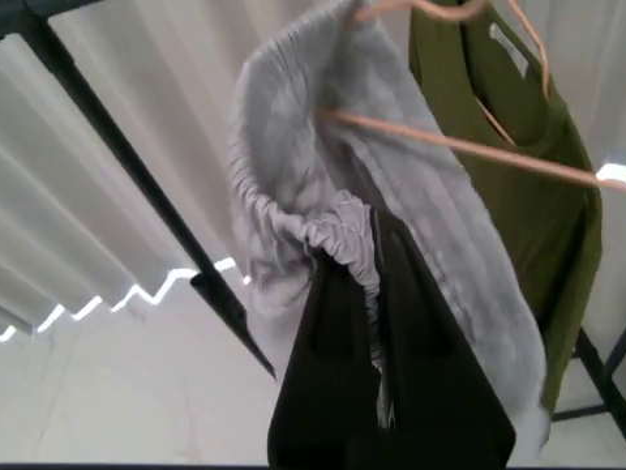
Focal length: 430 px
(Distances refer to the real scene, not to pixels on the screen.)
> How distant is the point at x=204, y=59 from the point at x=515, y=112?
Approximately 2.8ft.
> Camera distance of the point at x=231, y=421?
Approximately 4.2ft.
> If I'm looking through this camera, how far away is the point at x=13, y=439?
It's roughly 4.7ft from the lens.
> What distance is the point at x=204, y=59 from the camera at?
That's 3.5ft.
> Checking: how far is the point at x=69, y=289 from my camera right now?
Looks like 5.3ft.
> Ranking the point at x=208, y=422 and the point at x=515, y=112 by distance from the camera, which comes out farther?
Probably the point at x=208, y=422.
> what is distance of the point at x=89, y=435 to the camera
Roughly 4.5ft.
